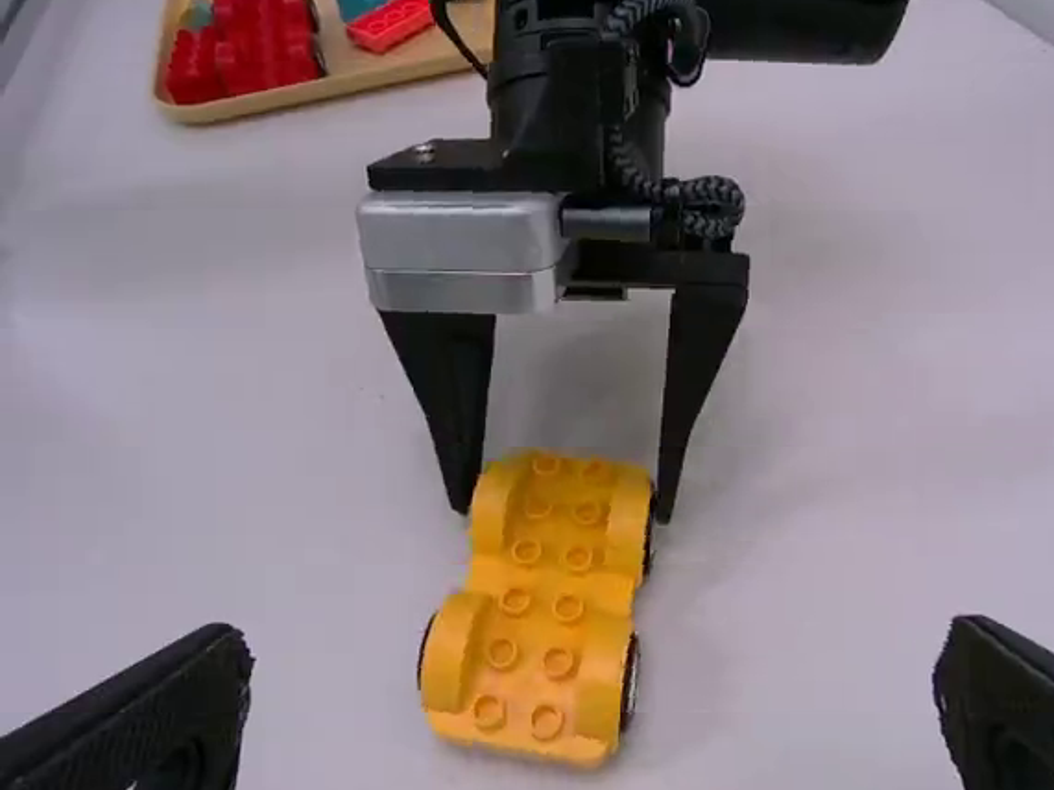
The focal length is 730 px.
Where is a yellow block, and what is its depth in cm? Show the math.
Location: (530, 654)
Edges: (513, 749), (568, 457)
Apparent size = √((568 - 513)² + (749 - 457)²) = 297 px
Real size ≈ 8.9 cm
Distance from the camera = focal length · real size / apparent size = 730 · 8.9 / 297 = 21.9 cm
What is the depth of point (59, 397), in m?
0.306
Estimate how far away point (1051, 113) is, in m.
0.406
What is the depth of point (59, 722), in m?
0.066
